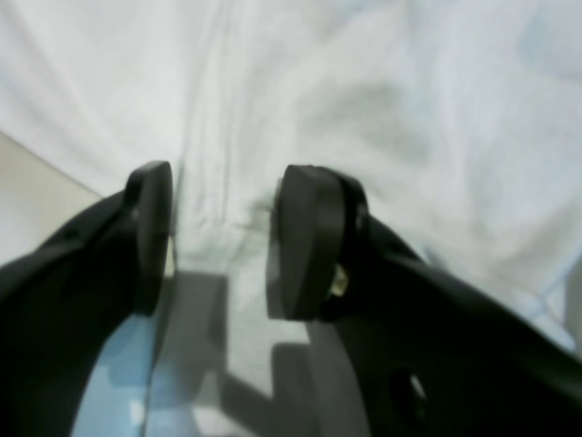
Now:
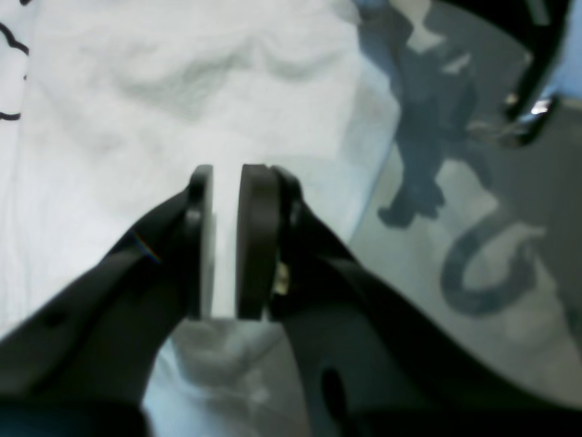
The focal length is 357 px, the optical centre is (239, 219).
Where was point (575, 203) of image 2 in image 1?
out of view
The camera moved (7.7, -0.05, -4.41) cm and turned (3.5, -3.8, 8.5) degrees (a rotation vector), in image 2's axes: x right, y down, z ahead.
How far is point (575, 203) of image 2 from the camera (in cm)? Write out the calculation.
Same point in image 1: out of view, so can't triangulate
Depth ≈ 21.4 cm
